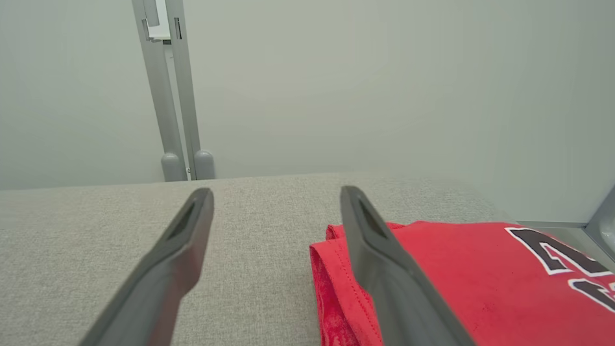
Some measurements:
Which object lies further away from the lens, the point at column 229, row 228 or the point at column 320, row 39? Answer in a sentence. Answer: The point at column 320, row 39 lies farther out.
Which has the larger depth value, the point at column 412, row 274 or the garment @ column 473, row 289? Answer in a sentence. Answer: That's the garment @ column 473, row 289.
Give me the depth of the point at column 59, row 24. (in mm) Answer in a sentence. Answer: It's roughly 474 millimeters from the lens.
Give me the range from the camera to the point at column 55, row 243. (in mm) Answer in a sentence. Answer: It's 260 millimeters away.
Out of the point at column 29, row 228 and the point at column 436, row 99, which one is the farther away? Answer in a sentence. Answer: The point at column 436, row 99 sits farther back.
